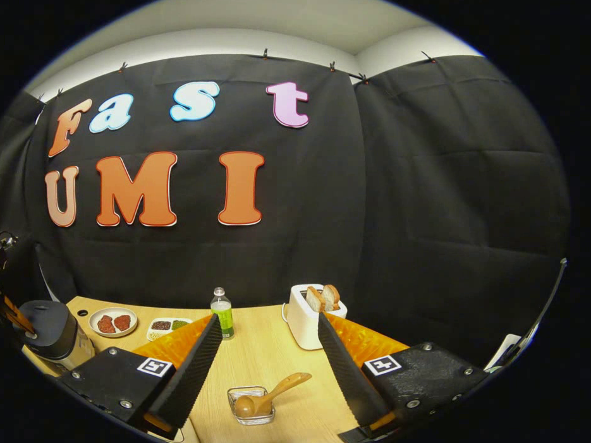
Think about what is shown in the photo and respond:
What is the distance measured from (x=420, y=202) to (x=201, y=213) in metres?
0.841

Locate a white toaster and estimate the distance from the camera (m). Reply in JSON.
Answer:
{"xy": [306, 317], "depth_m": 0.454}

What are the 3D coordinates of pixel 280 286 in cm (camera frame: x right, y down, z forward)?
(-5.8, 31.0, 81.3)

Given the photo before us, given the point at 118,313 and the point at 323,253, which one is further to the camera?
the point at 323,253

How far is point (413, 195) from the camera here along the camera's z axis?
732mm

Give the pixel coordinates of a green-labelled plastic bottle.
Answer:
(221, 313)

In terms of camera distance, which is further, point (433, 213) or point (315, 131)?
point (315, 131)

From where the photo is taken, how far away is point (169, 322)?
50.2 centimetres

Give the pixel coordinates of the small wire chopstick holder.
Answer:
(251, 406)

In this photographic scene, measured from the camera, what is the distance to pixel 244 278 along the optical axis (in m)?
0.752

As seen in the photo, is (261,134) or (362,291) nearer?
(261,134)

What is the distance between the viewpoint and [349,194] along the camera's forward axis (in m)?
0.892

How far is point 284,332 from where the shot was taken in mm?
559

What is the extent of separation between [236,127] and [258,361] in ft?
2.906

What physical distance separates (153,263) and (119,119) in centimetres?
70.1

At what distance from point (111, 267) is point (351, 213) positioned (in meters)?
1.081

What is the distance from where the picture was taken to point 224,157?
67.6cm

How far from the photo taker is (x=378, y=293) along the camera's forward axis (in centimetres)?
80.0

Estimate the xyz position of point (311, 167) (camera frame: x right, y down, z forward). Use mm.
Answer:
(70, -251, 815)

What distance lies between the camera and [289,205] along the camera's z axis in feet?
2.598
